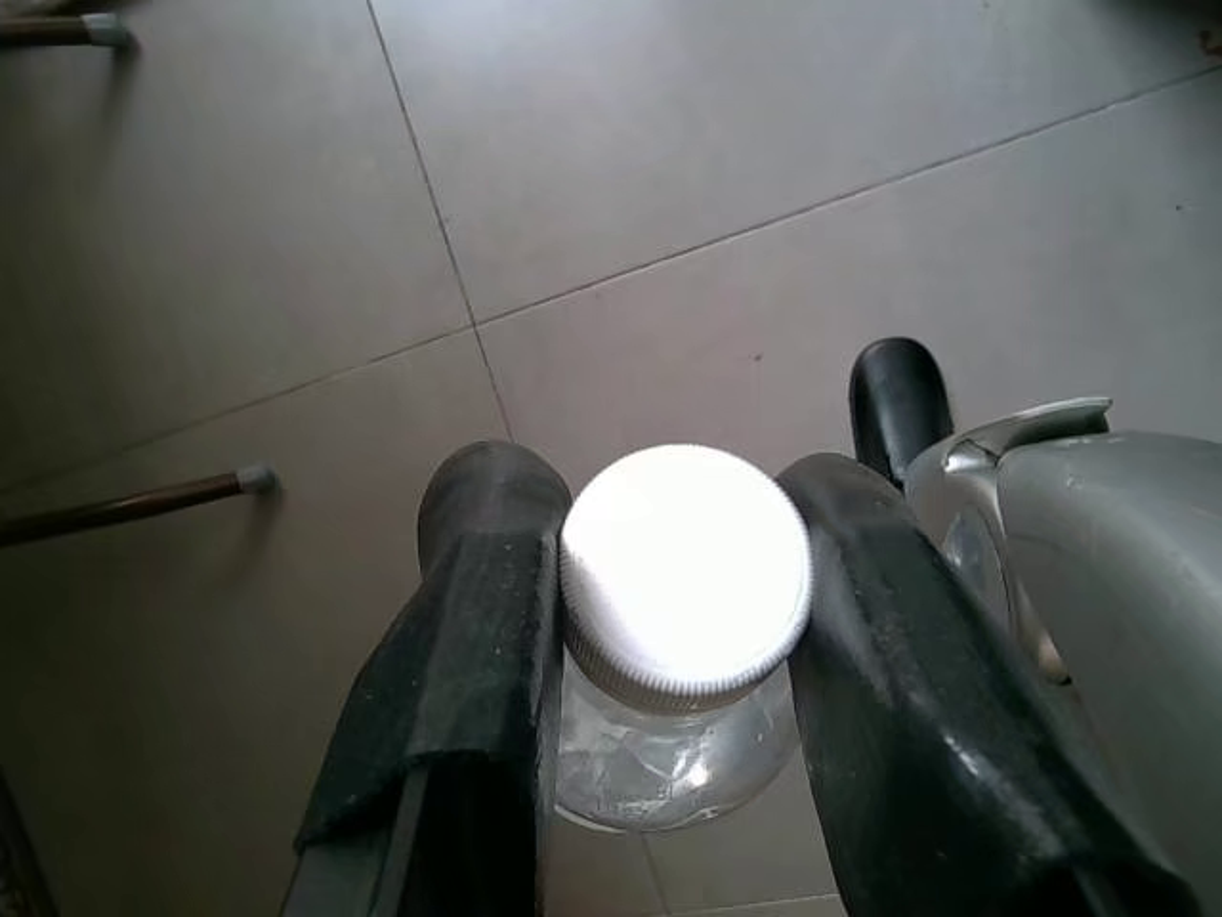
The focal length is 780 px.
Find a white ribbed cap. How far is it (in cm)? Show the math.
Position in the image: (684, 549)
Endpoints: (686, 446), (686, 709)
Span in the image = 709 - 446 = 263 px
Physical span ≈ 2.9 cm
Depth = focal length · physical span / span in the image = 780 · 2.9 / 263 = 8.6 cm
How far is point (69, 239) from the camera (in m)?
0.81
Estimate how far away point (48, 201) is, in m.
0.80
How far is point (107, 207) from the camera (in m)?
0.78
